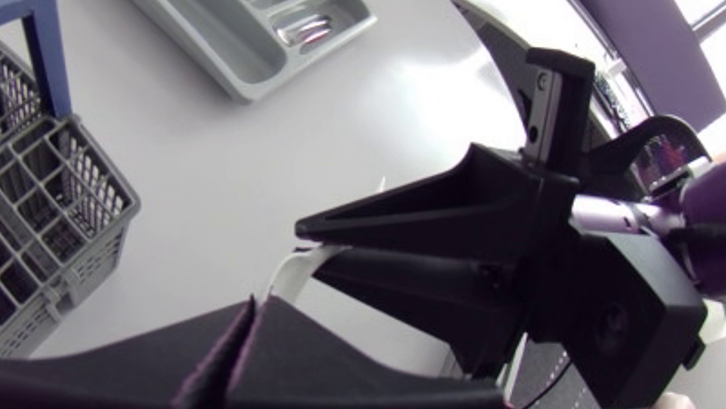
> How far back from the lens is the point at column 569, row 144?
5 inches
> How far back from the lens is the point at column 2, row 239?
5 inches
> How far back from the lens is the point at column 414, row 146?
20 inches
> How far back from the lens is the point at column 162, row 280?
11 inches
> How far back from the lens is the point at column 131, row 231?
11 inches
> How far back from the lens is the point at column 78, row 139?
7 inches
